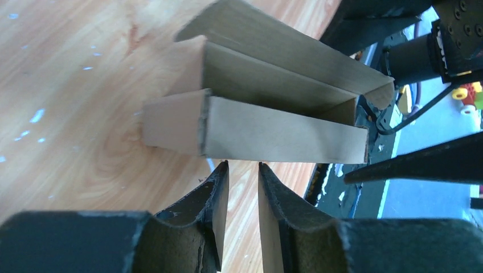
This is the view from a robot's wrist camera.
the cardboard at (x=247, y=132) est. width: 0.025 m
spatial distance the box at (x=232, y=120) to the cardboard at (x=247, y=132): 0.010 m
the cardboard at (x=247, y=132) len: 0.148 m
